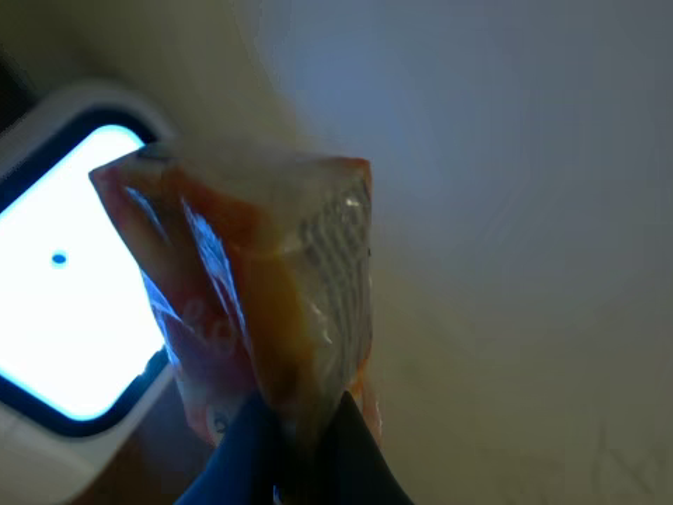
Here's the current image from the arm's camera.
- please estimate depth for the spot at pixel 149,94
Answer in inches. A rough figure will do. Answer in JSON.
- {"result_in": 7}
- please estimate depth for the spot at pixel 68,310
Answer in inches. A rough figure will do. Answer in JSON.
- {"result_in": 5}
- please estimate depth for the spot at pixel 46,65
Answer in inches. A rough figure will do. Answer in JSON.
- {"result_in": 7}
- please estimate depth for the spot at pixel 32,408
Answer in inches. A rough figure will do. Answer in JSON.
- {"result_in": 5}
- please estimate depth for the spot at pixel 403,213
Answer in inches. A rough figure will do. Answer in JSON.
- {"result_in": 7}
